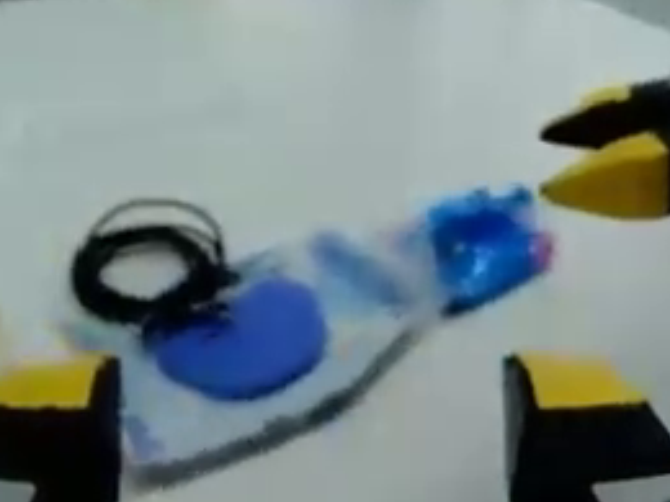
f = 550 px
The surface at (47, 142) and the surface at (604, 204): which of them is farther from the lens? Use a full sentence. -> Between the surface at (47, 142) and the surface at (604, 204), the object deeper in the scene is the surface at (47, 142).
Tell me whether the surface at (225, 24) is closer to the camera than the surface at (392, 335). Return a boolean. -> False
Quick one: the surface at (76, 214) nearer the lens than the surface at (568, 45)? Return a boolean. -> True
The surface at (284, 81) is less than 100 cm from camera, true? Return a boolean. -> True
